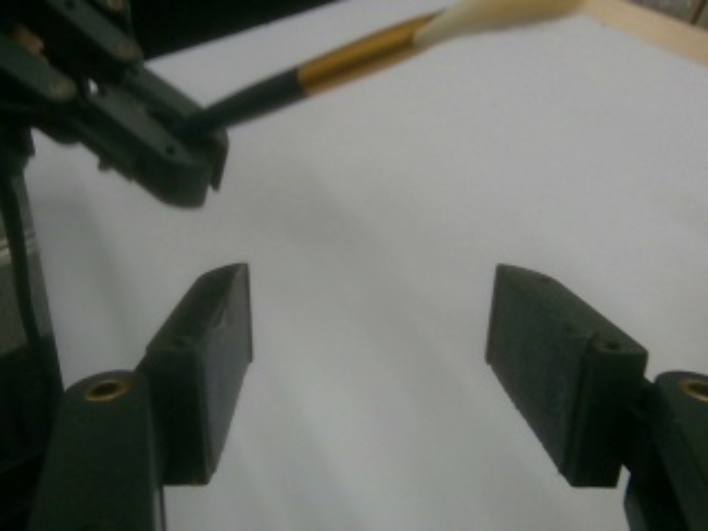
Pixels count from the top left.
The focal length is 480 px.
Looking through the camera, the brush located at column 346, row 60 is about 10 centimeters away.
The depth of pixel column 580, row 34 minus the depth of pixel column 598, row 248 comes out to 15 centimeters.
From the viewpoint of this photo, pixel column 552, row 405 is 8 centimeters away.
The camera's distance to pixel column 89, row 423 comes out to 6 centimeters.
Between pixel column 622, row 363 and pixel column 512, row 315, the one that lies farther from the camera is pixel column 512, row 315.
Pixel column 591, row 118 lies at roughly 35 centimeters from the camera.
